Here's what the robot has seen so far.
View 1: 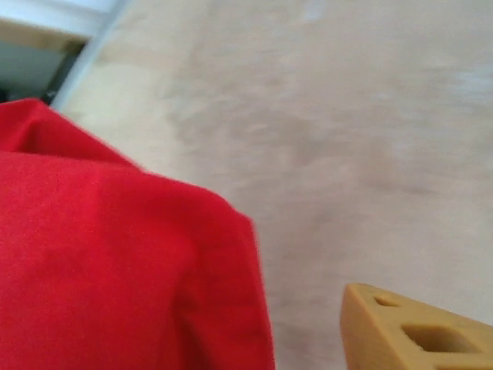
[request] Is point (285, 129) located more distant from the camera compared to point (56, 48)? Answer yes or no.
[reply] No
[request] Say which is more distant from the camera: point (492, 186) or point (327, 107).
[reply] Point (327, 107), I'd say.
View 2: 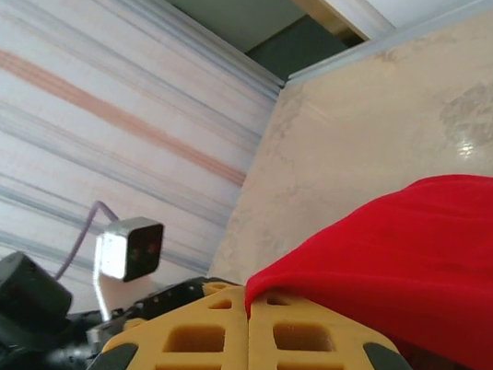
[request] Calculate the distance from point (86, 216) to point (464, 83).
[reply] ~67.9 cm
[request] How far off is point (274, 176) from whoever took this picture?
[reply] Approximately 71.4 cm.
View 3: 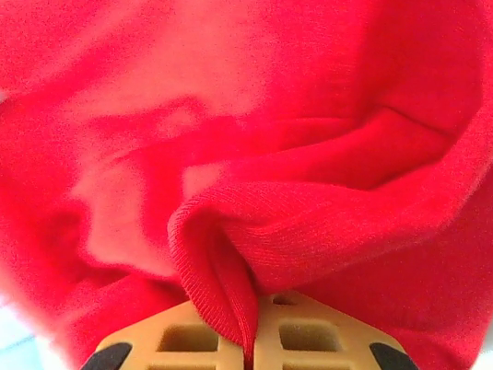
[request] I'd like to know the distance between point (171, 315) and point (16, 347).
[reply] I get 75.5 cm.
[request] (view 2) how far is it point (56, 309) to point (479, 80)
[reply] 48.7 cm
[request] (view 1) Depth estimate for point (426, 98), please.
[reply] Roughly 16.2 cm from the viewpoint.
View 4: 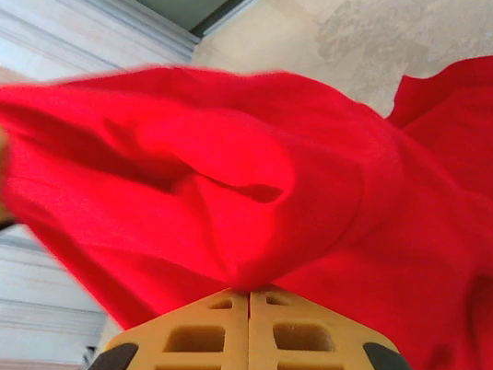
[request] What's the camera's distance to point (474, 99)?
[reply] 24.3 cm or so.
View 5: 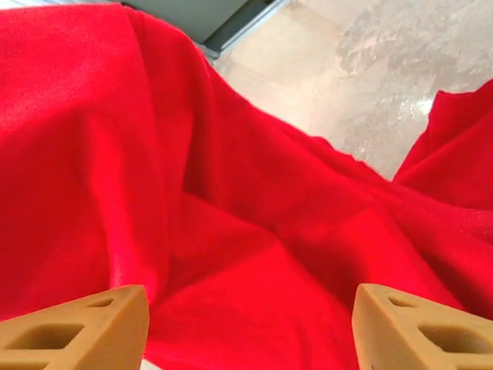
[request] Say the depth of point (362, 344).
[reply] I'd estimate 9.0 cm.
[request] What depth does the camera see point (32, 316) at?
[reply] The camera is 7.5 cm from point (32, 316).
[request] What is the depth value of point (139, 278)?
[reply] It's 13.8 cm away.
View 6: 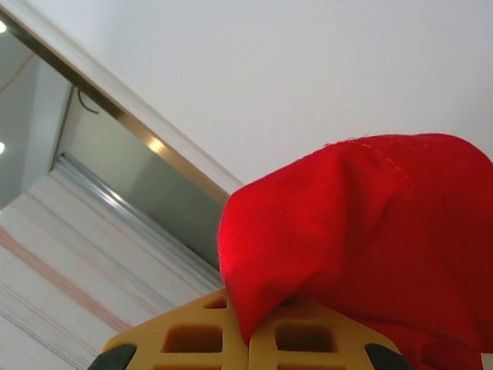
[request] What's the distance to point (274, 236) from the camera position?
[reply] Close to 7.5 cm.
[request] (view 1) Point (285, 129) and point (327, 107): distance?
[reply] It's about 3.4 cm.
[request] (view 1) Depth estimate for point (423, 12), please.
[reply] 16.1 cm from the camera.
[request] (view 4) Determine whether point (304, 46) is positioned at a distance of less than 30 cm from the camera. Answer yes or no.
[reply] No
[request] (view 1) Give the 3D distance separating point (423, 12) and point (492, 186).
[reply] The distance is about 8.3 cm.
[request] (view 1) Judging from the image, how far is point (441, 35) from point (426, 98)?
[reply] approx 2.8 cm
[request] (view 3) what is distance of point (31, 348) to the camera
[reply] Roughly 67.5 cm.
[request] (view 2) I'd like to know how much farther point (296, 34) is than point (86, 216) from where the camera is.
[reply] by 218.9 cm
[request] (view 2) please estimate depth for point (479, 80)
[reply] Looks like 40.8 cm.
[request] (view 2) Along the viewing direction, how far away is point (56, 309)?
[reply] The camera is 29.1 cm from point (56, 309).
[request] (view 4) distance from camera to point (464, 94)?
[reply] Its depth is about 24.8 cm.
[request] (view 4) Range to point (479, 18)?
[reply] Roughly 26.4 cm.
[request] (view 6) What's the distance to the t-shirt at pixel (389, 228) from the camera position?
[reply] The depth is 8.7 cm.
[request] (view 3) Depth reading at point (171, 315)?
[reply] I'd say 7.5 cm.
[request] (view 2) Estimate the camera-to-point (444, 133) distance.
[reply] 41.9 cm or so.
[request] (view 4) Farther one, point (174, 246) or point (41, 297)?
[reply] Point (41, 297) is farther.
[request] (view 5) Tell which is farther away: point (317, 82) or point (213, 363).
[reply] Point (317, 82), by depth.
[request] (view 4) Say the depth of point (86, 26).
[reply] Roughly 76.1 cm.
